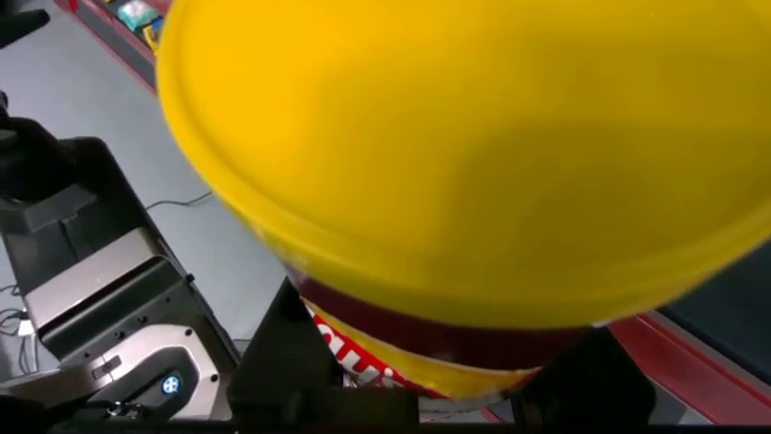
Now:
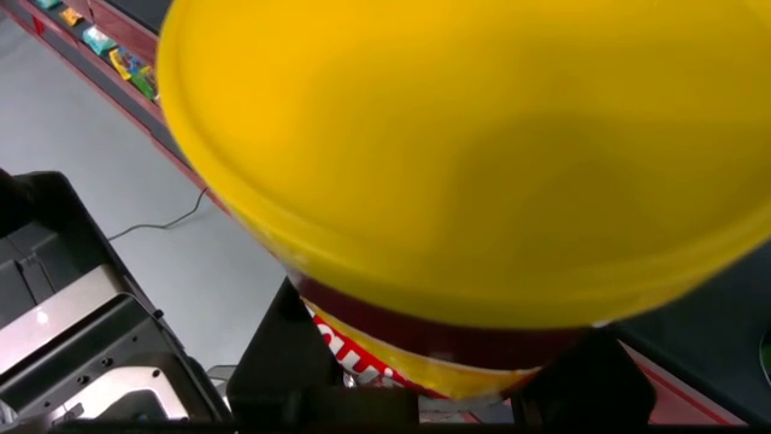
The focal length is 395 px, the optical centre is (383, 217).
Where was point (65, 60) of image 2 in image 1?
[97, 38]
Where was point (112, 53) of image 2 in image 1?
[146, 30]
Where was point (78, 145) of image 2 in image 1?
[108, 121]
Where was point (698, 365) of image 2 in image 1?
[732, 338]
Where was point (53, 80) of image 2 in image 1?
[85, 56]
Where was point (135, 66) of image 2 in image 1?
hidden
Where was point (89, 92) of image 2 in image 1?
[119, 69]
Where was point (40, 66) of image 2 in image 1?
[73, 43]
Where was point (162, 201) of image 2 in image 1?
[185, 179]
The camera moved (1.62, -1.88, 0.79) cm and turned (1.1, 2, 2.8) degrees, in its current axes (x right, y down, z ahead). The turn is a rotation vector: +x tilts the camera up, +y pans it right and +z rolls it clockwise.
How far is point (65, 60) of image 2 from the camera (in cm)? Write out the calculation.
Same point in image 1: (97, 38)
Lens distortion: small
With the camera's turn undone = (97, 38) rotated by (-1.1, -2, -2.8) degrees = (69, 57)
Disparity in x = 69 - 65 = 4 px, too small to triangulate
Depth by eye ≈ 174.7 cm
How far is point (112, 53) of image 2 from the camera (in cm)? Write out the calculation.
Same point in image 1: (146, 30)
Lens distortion: small
With the camera's turn undone = (146, 30) rotated by (-1.1, -2, -2.8) degrees = (120, 47)
Disparity in x = 120 - 112 = 8 px, too small to triangulate
Depth by eye ≈ 103.7 cm
